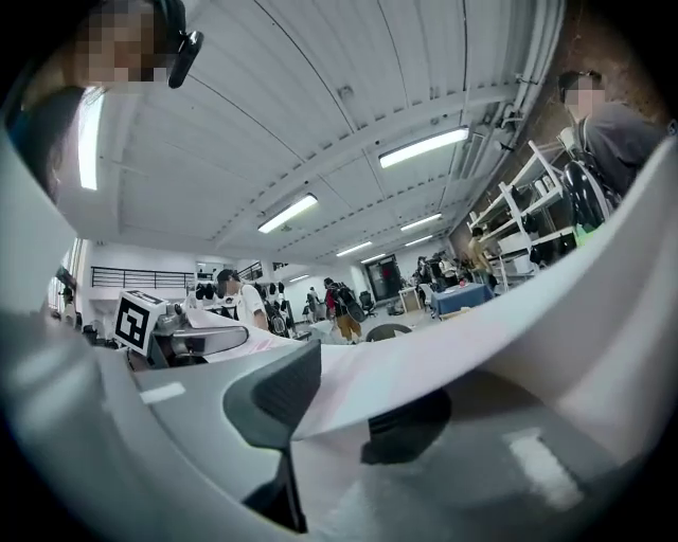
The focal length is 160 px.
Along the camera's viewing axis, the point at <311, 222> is 138.0 in out.
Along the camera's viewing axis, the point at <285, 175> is 78.2 in out.
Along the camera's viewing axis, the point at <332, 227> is 149.9 in out.
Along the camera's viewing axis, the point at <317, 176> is 86.2 in out.
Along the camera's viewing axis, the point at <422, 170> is 98.1 in out.
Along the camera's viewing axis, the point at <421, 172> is 98.9 in out.
